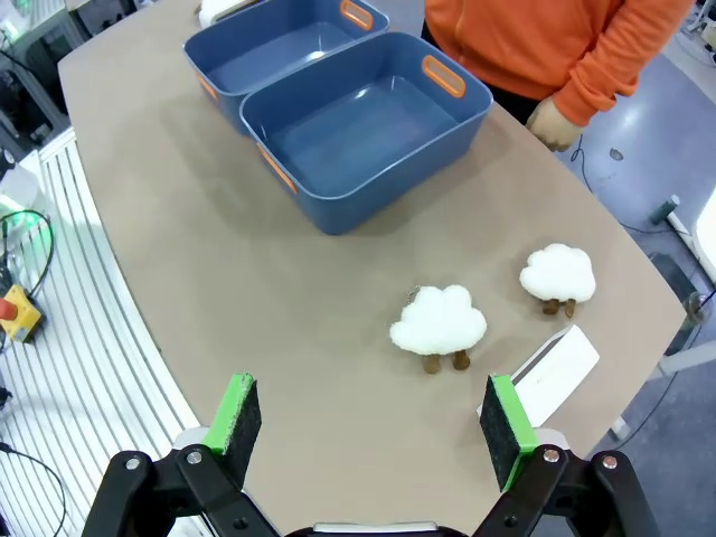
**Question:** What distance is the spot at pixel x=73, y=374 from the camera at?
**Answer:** 56.2 centimetres

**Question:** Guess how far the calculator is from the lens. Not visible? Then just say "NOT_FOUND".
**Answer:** NOT_FOUND

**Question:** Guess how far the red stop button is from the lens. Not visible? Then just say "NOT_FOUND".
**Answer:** 52.1 centimetres

